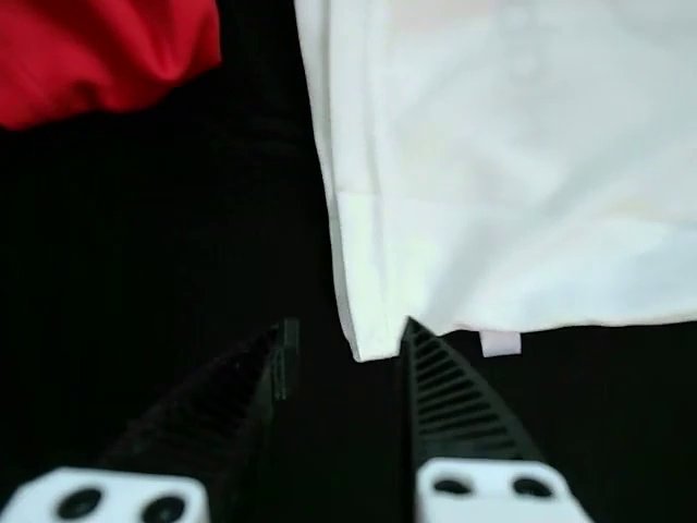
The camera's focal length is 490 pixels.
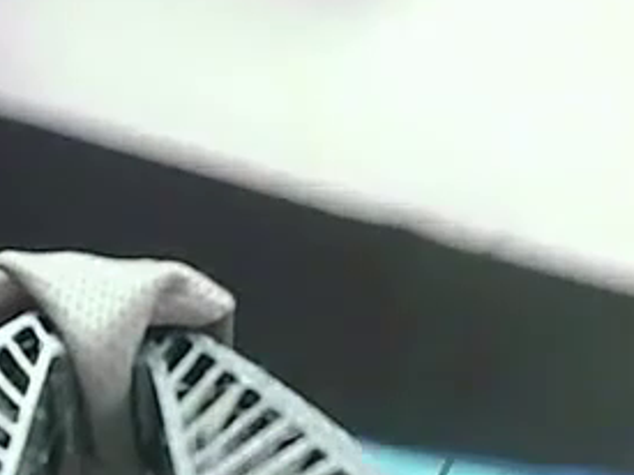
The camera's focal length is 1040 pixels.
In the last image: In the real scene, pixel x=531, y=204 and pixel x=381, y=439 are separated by 7 inches, point to point.
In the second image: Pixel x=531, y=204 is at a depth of 23 inches.
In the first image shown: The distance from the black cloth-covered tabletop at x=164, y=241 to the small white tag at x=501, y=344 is 5 inches.
